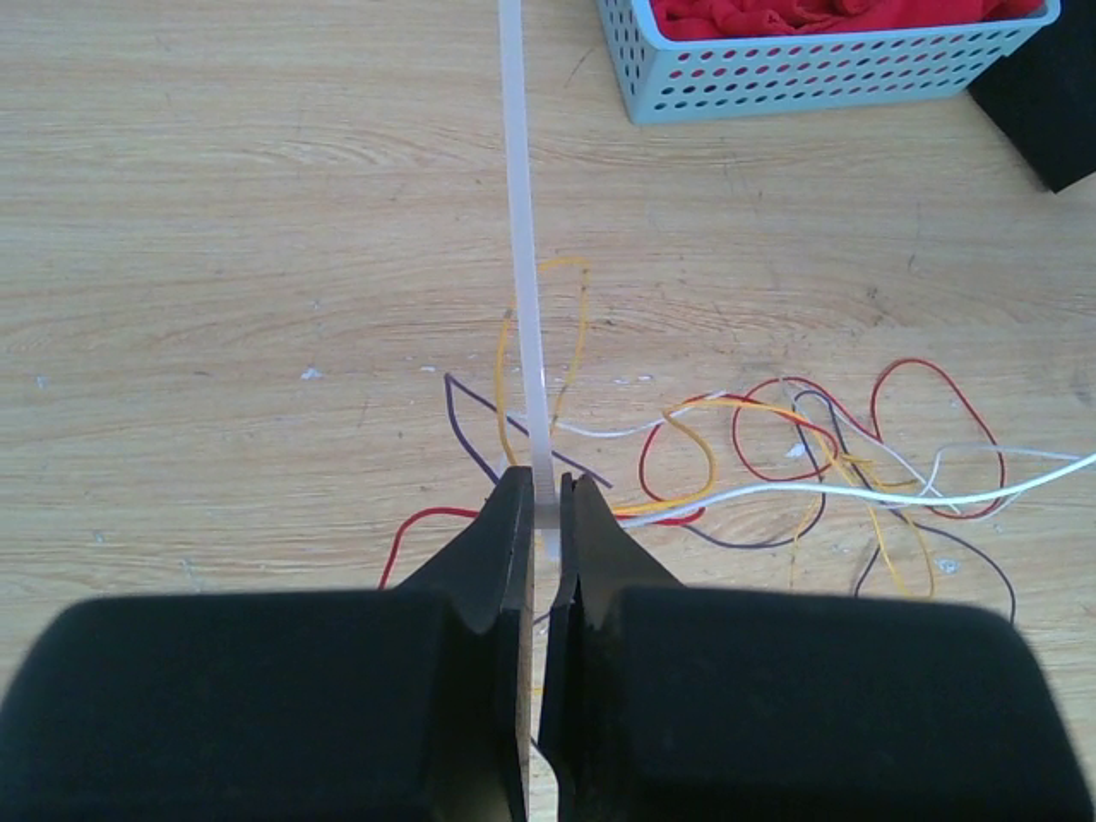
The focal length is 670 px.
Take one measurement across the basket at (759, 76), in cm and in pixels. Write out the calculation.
Actual span: about 27.3 cm
Opposite edges: (613, 62), (992, 62)
Apparent span = 992 - 613 = 379 px
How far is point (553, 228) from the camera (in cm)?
43.4
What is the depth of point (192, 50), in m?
0.43
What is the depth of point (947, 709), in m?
0.03
